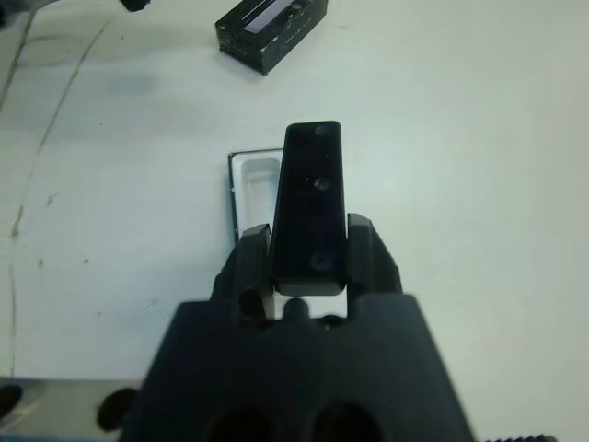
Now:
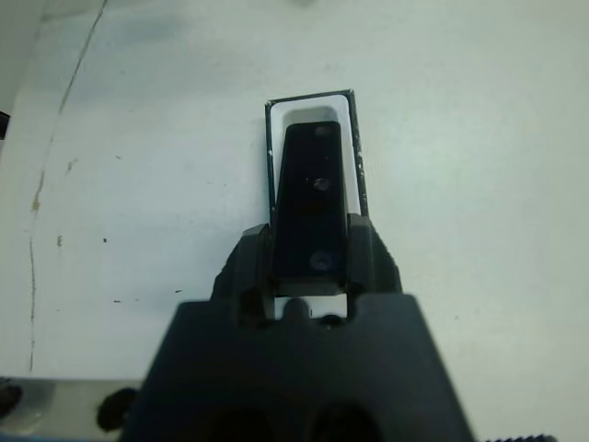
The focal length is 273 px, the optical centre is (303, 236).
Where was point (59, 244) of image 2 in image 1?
[40, 266]
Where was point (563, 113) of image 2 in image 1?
[433, 164]
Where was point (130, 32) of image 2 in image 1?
[106, 87]
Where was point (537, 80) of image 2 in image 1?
[416, 142]
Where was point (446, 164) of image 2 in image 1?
[358, 199]
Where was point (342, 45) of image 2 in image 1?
[283, 112]
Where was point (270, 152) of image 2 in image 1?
[232, 189]
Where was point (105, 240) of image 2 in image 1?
[85, 261]
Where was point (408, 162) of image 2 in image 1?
hidden
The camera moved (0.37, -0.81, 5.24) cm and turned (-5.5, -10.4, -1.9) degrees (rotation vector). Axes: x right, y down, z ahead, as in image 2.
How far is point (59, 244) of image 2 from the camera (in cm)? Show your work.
Same point in image 1: (40, 266)
Lens distortion: small
Corrected for the turn = (40, 266) rotated by (5.5, 10.4, 1.9) degrees = (123, 231)
Shift in x = 123 - 59 = 64 px
Pixels from centre = 123 - 303 = -180 px
Depth = (focal length * move right - pixels from centre * move ahead) / shift = (273 * 0.37 - (-180) * 5.24) / 64 = (101.01 - (-943.2)) / 64 = 1044.21 / 64 = 16.3 cm
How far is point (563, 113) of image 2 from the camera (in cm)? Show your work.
Same point in image 1: (433, 164)
Lens distortion: too large to triangulate
Estimated depth ~ 15.6 cm
